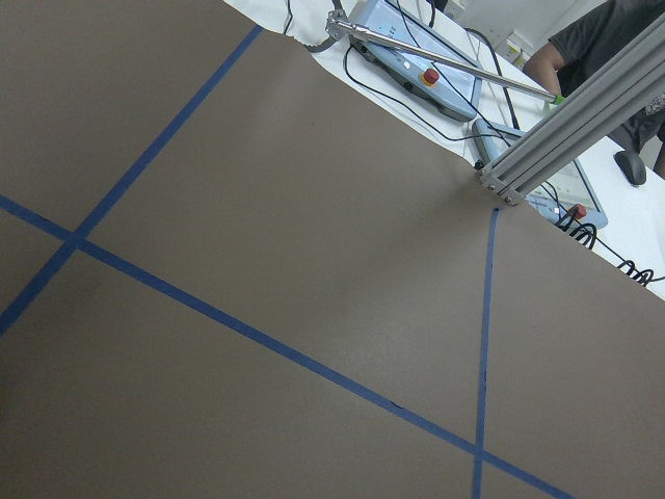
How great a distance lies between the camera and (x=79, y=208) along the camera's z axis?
0.386 m

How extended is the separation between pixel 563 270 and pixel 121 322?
1.915 feet

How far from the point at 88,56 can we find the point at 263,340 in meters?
0.324

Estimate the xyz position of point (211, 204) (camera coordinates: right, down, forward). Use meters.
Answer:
(-0.113, -0.045, 0.450)

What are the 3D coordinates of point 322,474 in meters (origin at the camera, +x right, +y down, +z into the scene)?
(-0.008, 0.172, 0.373)

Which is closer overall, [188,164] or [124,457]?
[124,457]

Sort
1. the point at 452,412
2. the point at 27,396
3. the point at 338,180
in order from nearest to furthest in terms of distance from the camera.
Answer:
1. the point at 27,396
2. the point at 452,412
3. the point at 338,180

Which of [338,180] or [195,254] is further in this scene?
[338,180]

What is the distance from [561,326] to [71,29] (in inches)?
25.51

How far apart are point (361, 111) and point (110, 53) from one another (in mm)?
303

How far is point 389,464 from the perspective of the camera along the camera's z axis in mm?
405

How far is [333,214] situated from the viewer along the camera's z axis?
51.8 centimetres

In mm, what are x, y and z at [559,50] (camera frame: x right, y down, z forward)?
(716, -638, 1523)

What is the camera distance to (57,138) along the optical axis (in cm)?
40.7

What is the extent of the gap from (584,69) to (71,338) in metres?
1.672

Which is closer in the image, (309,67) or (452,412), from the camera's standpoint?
(452,412)

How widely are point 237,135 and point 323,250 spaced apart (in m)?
0.152

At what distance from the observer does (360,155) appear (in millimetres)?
592

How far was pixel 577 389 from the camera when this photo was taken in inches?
22.41

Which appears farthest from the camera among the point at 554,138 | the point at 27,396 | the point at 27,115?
the point at 554,138

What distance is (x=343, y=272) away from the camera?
485 millimetres

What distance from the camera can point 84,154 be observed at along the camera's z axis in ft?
1.353

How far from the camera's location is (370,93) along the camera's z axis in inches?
34.21
